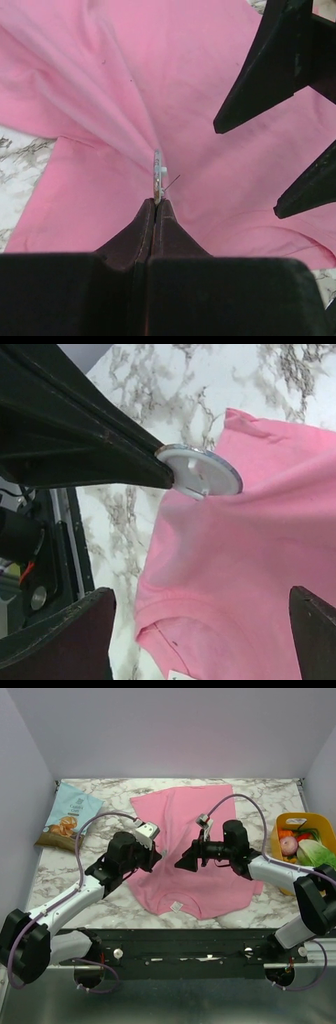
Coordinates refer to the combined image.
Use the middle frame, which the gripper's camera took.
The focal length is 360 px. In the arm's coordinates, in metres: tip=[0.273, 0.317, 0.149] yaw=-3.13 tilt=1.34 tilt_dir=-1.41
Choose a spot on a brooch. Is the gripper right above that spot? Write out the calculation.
Brooch: at (195, 472)
Where the gripper would land: (305, 641)
Error right in the image ≈ 0.004 m
Error up in the image ≈ 0.054 m
Image right, in the arm's axes = (cos(yaw), sin(yaw)) = (cos(-3.13), sin(-3.13)) = (-1.000, -0.012)
Image up, in the arm's axes = (-sin(yaw), cos(yaw)) = (0.012, -1.000)
Move = error right × image right + error up × image up = 0.004 × (-1.000, -0.012) + 0.054 × (0.012, -1.000) = (-0.003, -0.054) m
New position = tip + move = (0.273, 0.317) + (-0.003, -0.054) = (0.270, 0.263) m
Distance to move = √((-0.003)² + (-0.054)²) = 0.054 m
Lined up (within 0.02 m)? 0.054 ≥ 0.02, so no
